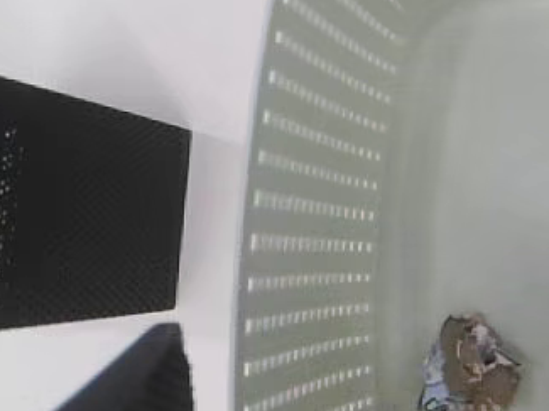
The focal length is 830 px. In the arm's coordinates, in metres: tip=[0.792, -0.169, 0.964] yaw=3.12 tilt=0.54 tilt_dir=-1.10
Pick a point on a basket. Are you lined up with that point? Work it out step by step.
Basket: at (313, 234)
Spot straight below the gripper: (516, 264)
Error right in the picture ~ -0.056 m
Error up in the picture ~ 0.011 m
Picture right, in the arm's axes = (cos(yaw), sin(yaw)) = (cos(3.12), sin(3.12)) = (-1.000, 0.022)
Picture up, in the arm's axes = (-sin(yaw), cos(yaw)) = (-0.022, -1.000)
Move = error right * picture right + error up * picture up = -0.056 * (-1.000, 0.022) + 0.011 * (-0.022, -1.000) = (0.056, -0.012) m
Target = tip + move = (0.792, -0.169) + (0.056, -0.012) = (0.848, -0.181) m
Distance to move = sqrt(0.056**2 + (-0.012)**2) = 0.057 m
Lined up (within 0.02 m)? 0.057 >= 0.02, so no
